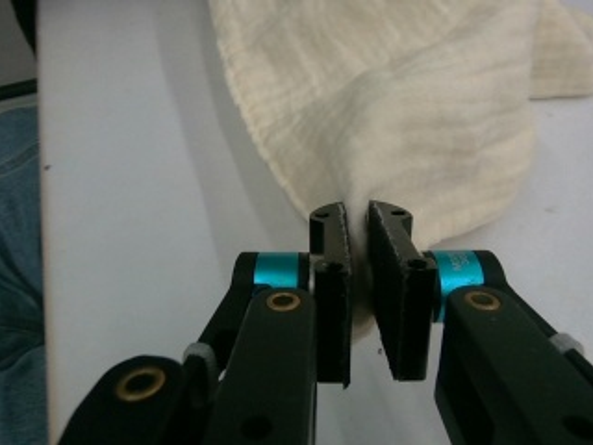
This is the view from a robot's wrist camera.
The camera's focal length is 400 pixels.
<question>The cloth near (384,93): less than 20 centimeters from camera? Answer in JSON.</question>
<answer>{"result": true}</answer>
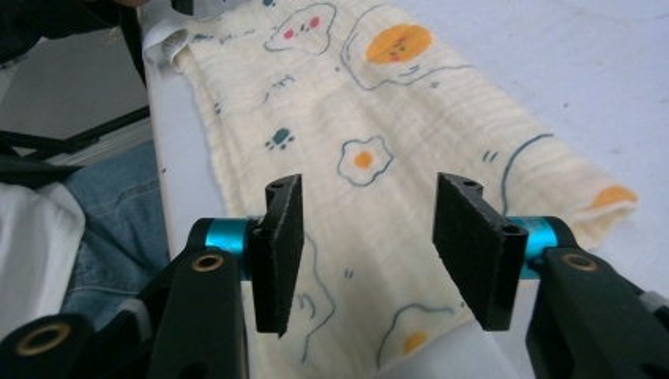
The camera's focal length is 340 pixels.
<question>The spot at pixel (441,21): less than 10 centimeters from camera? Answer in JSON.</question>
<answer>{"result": false}</answer>
